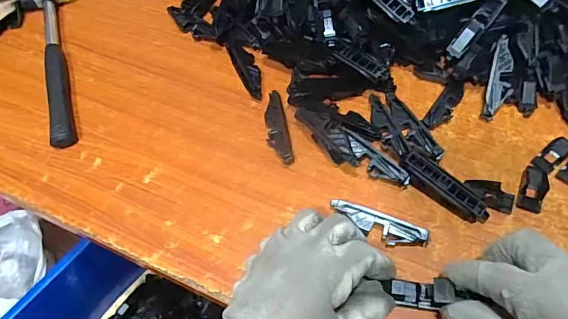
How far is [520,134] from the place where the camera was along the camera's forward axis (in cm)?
38.8

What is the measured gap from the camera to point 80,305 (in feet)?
2.526

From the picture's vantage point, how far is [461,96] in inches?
15.85

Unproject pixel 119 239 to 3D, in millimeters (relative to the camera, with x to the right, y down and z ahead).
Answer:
(-142, 69, 360)

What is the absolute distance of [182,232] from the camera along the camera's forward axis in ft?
1.180

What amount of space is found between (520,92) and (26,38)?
54.7cm

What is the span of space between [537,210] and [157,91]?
1.238ft

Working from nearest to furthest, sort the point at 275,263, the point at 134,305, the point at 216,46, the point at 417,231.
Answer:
the point at 275,263
the point at 417,231
the point at 216,46
the point at 134,305

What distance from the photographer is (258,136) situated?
40.4 centimetres

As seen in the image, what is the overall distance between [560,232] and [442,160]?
0.353ft

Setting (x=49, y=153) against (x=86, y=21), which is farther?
(x=86, y=21)

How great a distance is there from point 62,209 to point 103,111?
0.361 feet

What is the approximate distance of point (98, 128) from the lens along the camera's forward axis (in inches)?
16.56

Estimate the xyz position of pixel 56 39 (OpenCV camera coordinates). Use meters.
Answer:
(-0.259, -0.137, 0.479)

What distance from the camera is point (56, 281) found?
0.705m

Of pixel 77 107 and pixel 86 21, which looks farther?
pixel 86 21

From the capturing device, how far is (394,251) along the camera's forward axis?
339 millimetres

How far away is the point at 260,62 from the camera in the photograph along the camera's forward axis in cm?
45.5

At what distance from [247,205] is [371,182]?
11.2 cm

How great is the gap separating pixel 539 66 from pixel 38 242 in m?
0.911

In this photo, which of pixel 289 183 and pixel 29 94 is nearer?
pixel 289 183

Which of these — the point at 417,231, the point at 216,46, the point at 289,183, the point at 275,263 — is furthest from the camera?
the point at 216,46

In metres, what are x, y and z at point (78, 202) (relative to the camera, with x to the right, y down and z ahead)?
(-0.187, 0.040, 0.382)
